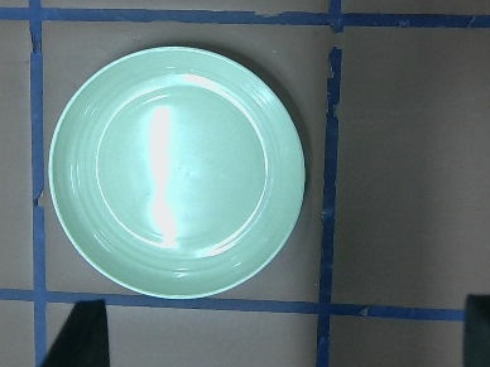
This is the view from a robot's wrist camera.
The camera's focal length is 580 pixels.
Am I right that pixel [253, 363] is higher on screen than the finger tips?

no

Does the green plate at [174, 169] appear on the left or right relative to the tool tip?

left

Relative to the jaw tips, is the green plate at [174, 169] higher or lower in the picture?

higher

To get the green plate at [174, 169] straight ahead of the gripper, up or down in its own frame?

down

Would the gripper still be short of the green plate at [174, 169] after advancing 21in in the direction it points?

no

